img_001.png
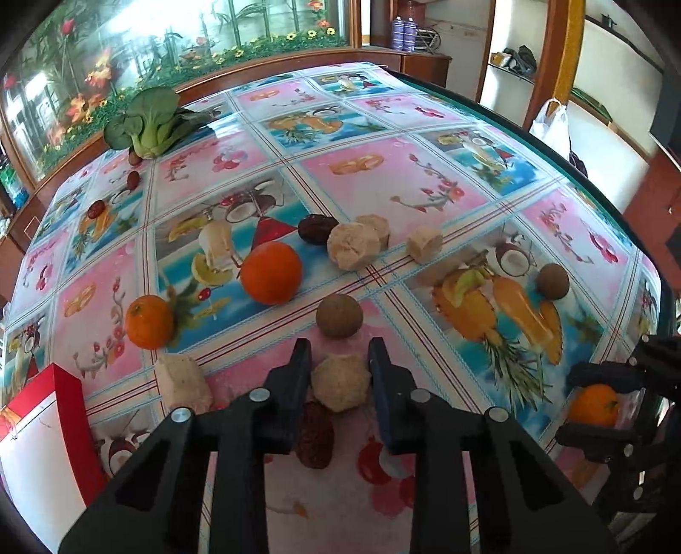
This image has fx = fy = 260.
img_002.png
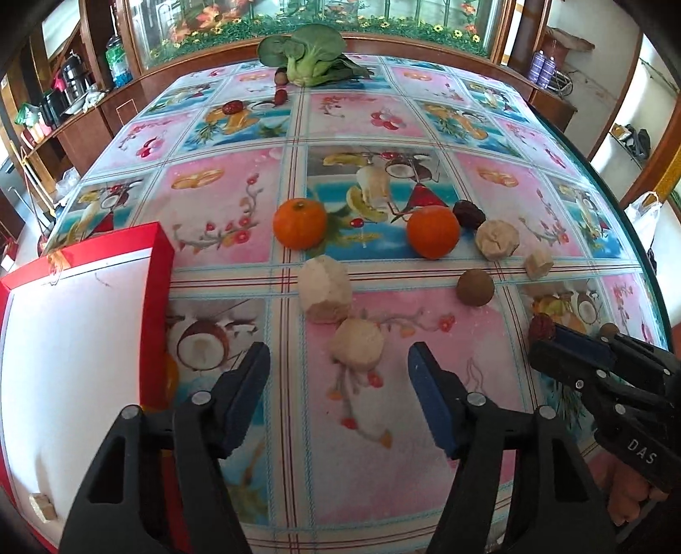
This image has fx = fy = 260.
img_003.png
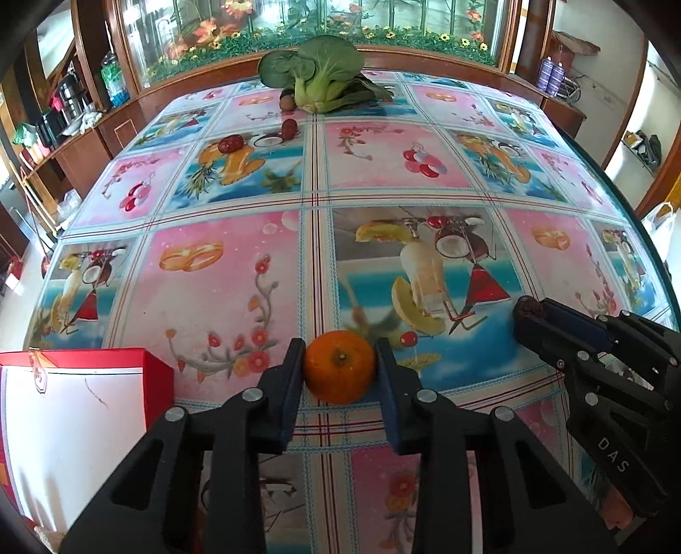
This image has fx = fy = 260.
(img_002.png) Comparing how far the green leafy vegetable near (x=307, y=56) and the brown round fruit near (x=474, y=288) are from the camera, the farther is the green leafy vegetable.
